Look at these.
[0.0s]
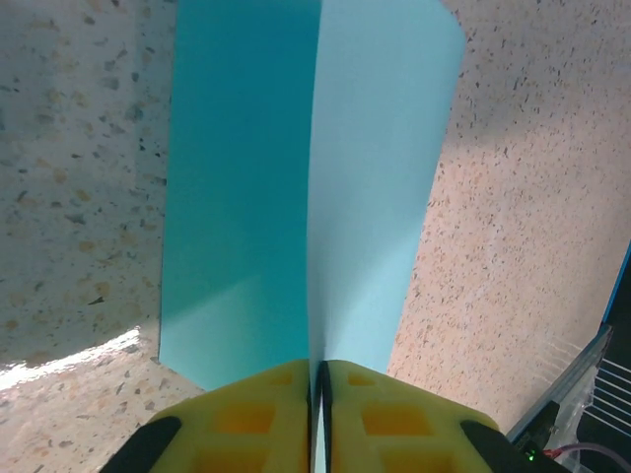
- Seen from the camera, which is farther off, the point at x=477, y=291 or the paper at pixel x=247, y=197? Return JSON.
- {"value": "point at x=477, y=291"}
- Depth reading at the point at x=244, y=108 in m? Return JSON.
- {"value_m": 0.087}
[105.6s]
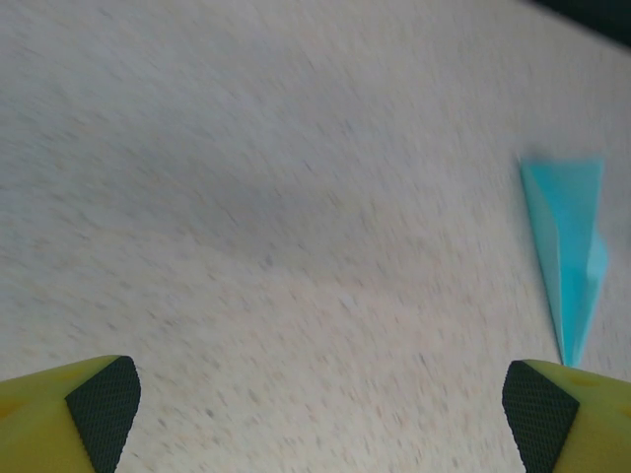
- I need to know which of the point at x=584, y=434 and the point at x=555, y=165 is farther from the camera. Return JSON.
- {"value": "point at x=555, y=165"}
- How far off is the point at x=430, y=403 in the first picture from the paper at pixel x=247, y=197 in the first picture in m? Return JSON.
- {"value_m": 0.060}
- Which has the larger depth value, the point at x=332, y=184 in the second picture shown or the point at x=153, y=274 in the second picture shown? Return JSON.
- {"value": "point at x=332, y=184 in the second picture shown"}
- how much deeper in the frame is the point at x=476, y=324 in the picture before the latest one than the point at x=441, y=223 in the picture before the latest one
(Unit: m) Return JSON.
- {"value_m": 0.065}
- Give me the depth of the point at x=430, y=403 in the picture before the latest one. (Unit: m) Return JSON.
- {"value_m": 0.067}
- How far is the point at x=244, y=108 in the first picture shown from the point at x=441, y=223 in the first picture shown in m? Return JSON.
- {"value_m": 0.119}
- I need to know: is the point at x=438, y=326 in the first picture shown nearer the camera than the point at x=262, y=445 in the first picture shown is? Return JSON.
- {"value": false}
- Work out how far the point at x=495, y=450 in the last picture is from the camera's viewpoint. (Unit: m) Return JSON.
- {"value_m": 0.284}
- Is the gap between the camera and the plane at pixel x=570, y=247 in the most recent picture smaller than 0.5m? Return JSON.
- {"value": true}
